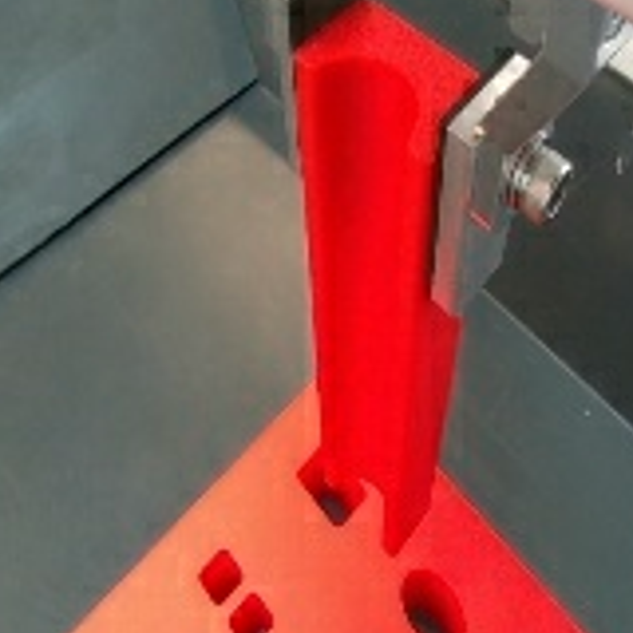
Question: How far is pixel (5,282) from me, looking through this camera? Roughly is fine. Write numbers in words.
Answer: four hundred eighty-seven millimetres

Question: Distance from camera: which is greater, pixel (326,361) or pixel (120,322)?
Answer: pixel (120,322)

Question: At what distance from the camera does pixel (144,207) appear? Roughly is fine. Write numbers in words.
Answer: five hundred eighteen millimetres

